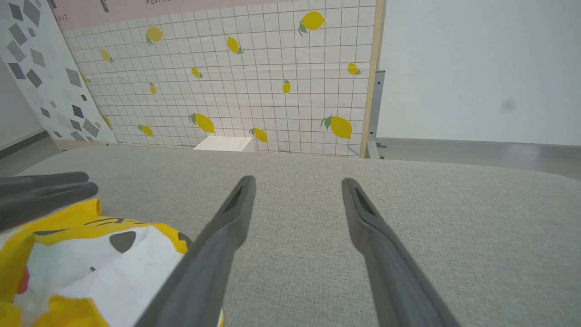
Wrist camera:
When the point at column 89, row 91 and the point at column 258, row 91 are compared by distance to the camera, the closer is the point at column 258, row 91.
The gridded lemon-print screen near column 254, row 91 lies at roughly 86.2 cm from the camera.
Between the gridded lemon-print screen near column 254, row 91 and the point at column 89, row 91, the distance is 84.3 cm.
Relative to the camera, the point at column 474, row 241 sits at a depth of 22.0 cm.
